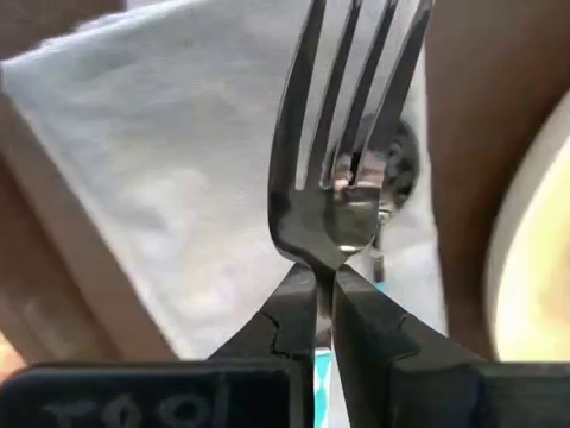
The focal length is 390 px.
how far is pixel (71, 118) from the silver fork at (354, 107) in real life
Answer in centimetres. Just the number. -> 8.2
how far is pixel (158, 218) from pixel (349, 107) in real life
Answer in centimetres. Just the number. -> 7.4
how far is pixel (210, 25) from pixel (284, 146) in real life
Answer in centimetres. Just the number. -> 4.1
how far is pixel (73, 252) from pixel (176, 331) in real life
Answer in centimetres. Just the number. -> 5.2
Can you tell how much farther the camera is from pixel (73, 252) than from the silver fork at (354, 107) (centimetres)? Just the number. -> 2.5
